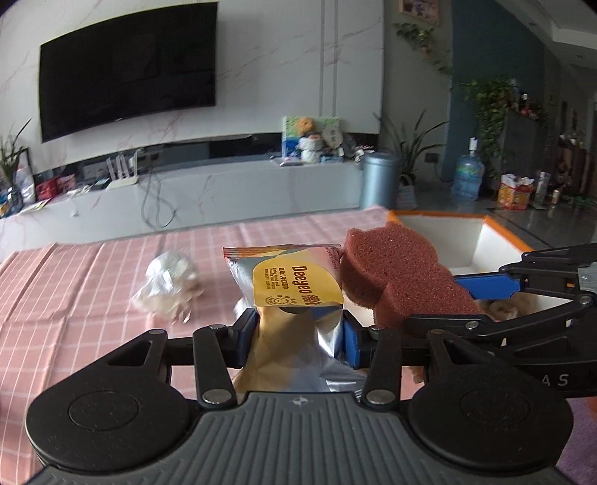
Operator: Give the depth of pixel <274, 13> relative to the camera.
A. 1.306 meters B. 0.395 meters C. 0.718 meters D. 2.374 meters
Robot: A.
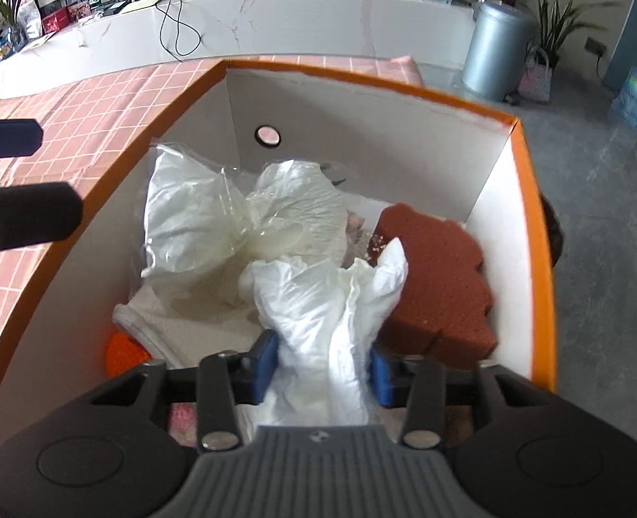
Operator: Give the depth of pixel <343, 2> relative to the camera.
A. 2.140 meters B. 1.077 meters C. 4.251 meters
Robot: B.
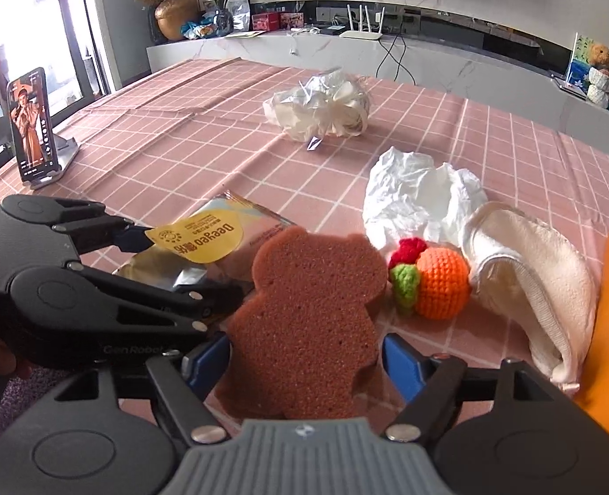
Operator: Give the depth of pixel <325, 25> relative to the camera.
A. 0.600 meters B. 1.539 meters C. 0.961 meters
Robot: B.
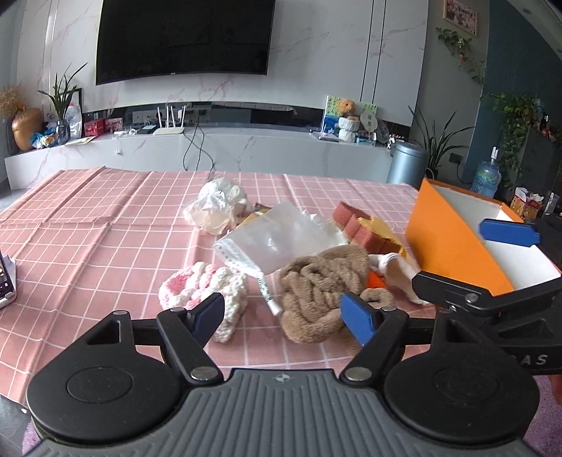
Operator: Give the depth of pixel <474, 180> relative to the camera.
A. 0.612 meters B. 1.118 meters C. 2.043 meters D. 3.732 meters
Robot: C.
